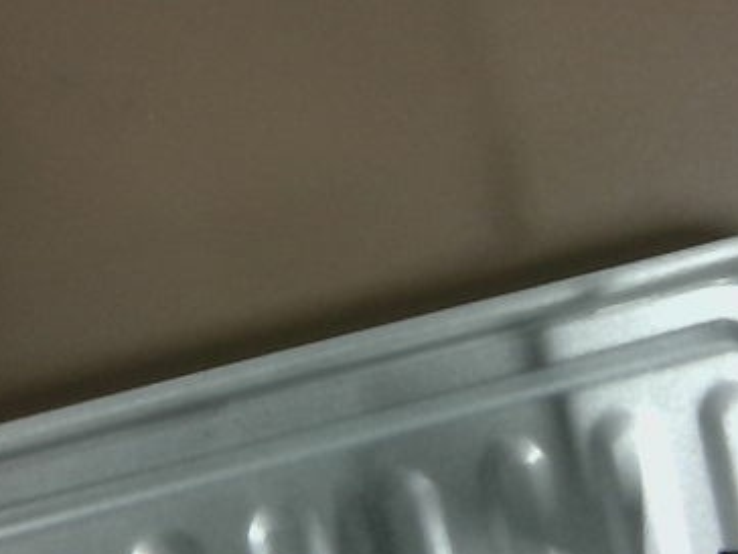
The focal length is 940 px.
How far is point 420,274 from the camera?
16.3cm

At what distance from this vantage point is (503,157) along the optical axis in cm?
16.1

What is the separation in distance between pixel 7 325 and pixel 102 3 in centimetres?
5.6

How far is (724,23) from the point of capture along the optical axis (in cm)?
15.9

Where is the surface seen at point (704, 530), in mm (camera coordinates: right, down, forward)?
(60, 45, 164)

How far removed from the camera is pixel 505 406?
162 millimetres

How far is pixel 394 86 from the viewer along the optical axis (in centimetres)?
16.0

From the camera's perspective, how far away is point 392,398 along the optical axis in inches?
6.36

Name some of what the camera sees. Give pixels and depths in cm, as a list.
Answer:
- shallow silvery ribbed tray [398, 350]: 15.7 cm

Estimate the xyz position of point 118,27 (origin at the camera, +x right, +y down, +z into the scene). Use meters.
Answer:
(-0.041, -0.041, 0.158)

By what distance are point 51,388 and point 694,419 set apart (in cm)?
11.1

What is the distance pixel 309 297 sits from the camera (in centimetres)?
16.3

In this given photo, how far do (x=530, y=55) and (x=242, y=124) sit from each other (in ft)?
0.17

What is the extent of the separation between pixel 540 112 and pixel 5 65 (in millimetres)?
89

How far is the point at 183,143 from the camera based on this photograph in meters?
0.16
